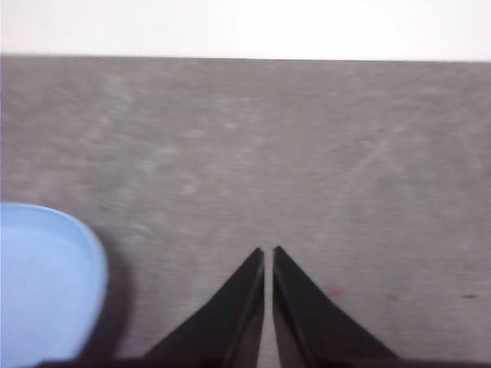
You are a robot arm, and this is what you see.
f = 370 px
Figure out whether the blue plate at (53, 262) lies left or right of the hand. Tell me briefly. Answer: That's left.
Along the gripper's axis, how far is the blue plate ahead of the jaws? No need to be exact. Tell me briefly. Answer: That'd be 124 millimeters.
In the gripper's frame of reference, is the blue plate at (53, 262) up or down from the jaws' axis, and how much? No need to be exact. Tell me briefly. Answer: Move 88 millimeters down.
